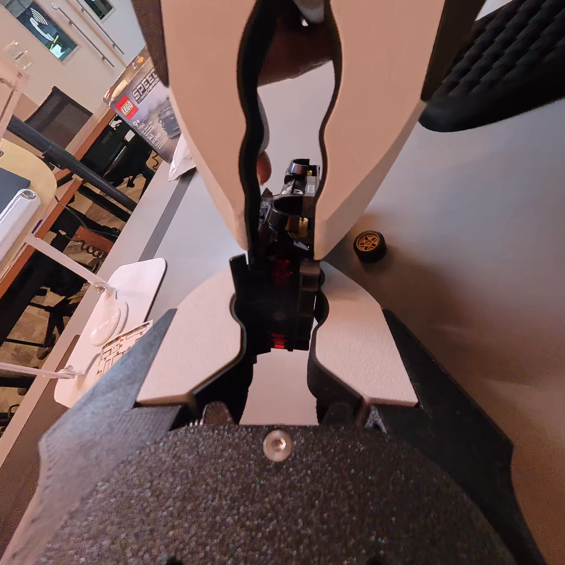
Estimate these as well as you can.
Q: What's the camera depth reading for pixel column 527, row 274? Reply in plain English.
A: Approximately 14.3 cm.
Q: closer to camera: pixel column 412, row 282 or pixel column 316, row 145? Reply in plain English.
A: Pixel column 412, row 282, it seems.
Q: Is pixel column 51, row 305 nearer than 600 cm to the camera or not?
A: yes
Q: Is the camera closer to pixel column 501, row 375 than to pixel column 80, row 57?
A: yes
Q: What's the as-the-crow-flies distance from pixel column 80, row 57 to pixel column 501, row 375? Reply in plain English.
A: Around 597.6 cm.
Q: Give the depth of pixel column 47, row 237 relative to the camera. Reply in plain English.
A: Roughly 143.3 cm from the viewpoint.
